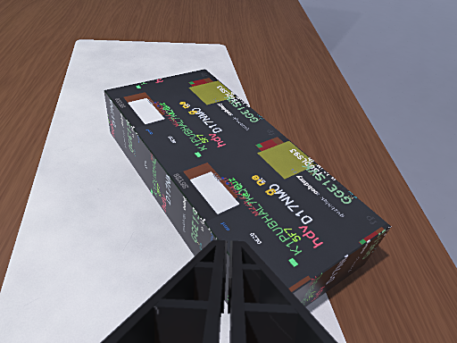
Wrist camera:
Per the wrist feed, pointing the jaws at the surface at (14, 321) needs a move down.
The distance separating the box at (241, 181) from the fingertips is 124 mm.
To face the surface at (57, 309) head-on, the hand should translate 113 mm left and 78 mm down.
The lateral offset of the surface at (14, 321) from the gripper fingertips is 135 mm left.
